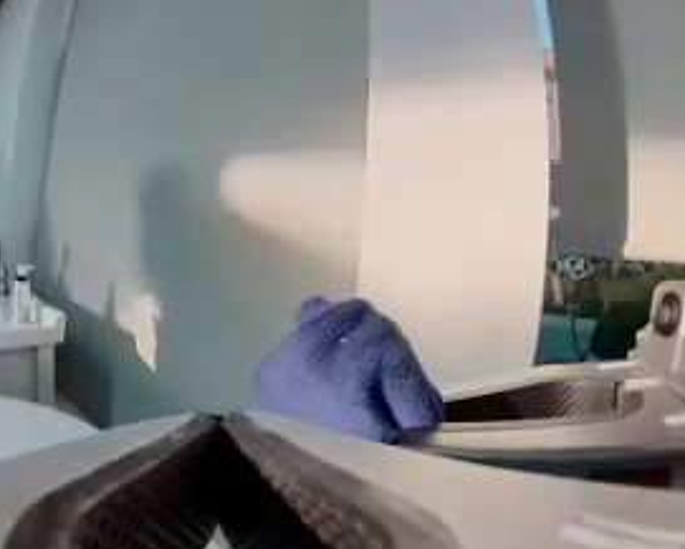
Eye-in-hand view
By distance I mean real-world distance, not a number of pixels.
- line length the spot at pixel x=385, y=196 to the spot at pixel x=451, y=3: 241 millimeters
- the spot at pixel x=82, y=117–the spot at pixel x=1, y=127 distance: 630 millimeters
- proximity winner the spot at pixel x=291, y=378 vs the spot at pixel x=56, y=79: the spot at pixel x=291, y=378
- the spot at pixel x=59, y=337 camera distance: 828 millimeters
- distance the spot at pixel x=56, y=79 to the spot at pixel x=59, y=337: 1207 millimeters
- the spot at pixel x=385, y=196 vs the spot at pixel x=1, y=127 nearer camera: the spot at pixel x=385, y=196
